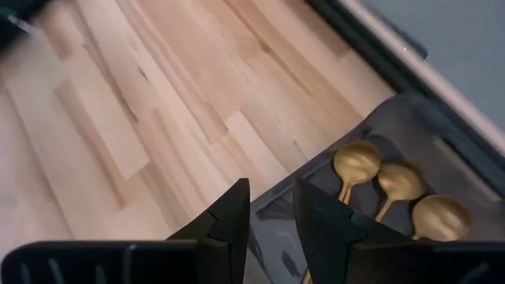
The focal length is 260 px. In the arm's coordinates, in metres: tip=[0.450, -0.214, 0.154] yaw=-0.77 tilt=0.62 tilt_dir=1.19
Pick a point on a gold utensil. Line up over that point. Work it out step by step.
Gold utensil: pixel (357, 161)
Going straight down, the gripper lands at: (302, 192)
Gap right in the picture ≈ 0.050 m
Gap up in the picture ≈ 0.026 m
Picture right, in the arm's axes = (cos(yaw), sin(yaw)) = (cos(-0.77), sin(-0.77)) = (0.718, -0.696)
Picture up, in the arm's axes = (-sin(yaw), cos(yaw)) = (0.696, 0.718)
Move = gap right × picture right + gap up × picture up = 0.050 × (0.718, -0.696) + 0.026 × (0.696, 0.718) = (0.054, -0.016) m
New position = tip + move = (0.450, -0.214) + (0.054, -0.016) = (0.504, -0.230) m
Distance to move = √(0.054² + (-0.016)²) = 0.056 m
Already lined up (within 0.02 m)? 0.056 ≥ 0.02, so no
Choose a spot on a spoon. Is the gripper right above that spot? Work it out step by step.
Spoon: pixel (440, 217)
Going straight down, the gripper lands at: (302, 192)
Gap right in the picture ≈ 0.109 m
Gap up in the picture ≈ -0.020 m
Picture right, in the arm's axes = (cos(yaw), sin(yaw)) = (cos(-0.77), sin(-0.77)) = (0.718, -0.696)
Picture up, in the arm's axes = (-sin(yaw), cos(yaw)) = (0.696, 0.718)
Move = gap right × picture right + gap up × picture up = 0.109 × (0.718, -0.696) + (-0.020) × (0.696, 0.718) = (0.064, -0.090) m
New position = tip + move = (0.450, -0.214) + (0.064, -0.090) = (0.514, -0.304) m
Distance to move = √(0.064² + (-0.090)²) = 0.110 m
Lined up (within 0.02 m)? 0.110 ≥ 0.02, so no
